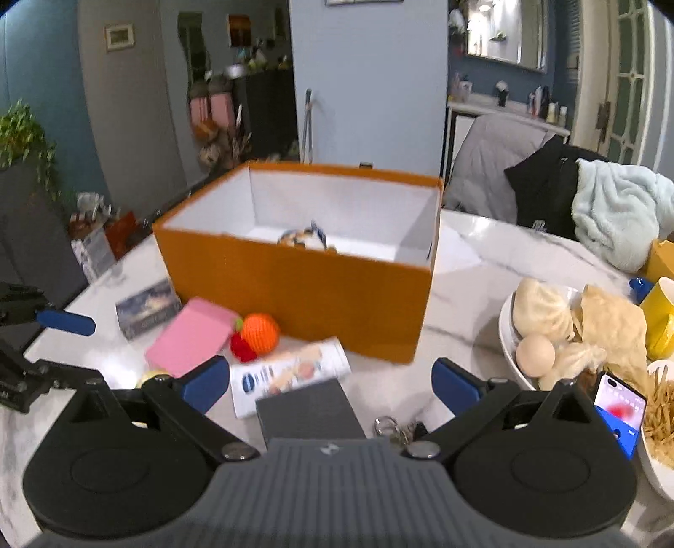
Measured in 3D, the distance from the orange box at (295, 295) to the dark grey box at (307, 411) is 0.3 feet.
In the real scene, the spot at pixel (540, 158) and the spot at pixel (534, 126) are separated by 3.7 feet, point to point.
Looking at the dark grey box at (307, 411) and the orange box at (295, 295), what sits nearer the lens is the dark grey box.
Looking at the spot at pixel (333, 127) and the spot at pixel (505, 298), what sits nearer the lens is the spot at pixel (505, 298).
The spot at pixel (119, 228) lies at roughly 5.5 feet from the camera.
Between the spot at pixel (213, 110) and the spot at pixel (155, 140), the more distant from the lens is the spot at pixel (213, 110).
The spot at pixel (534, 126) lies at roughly 4.5 feet from the camera.
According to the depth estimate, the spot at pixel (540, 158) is 2.1 feet from the camera.
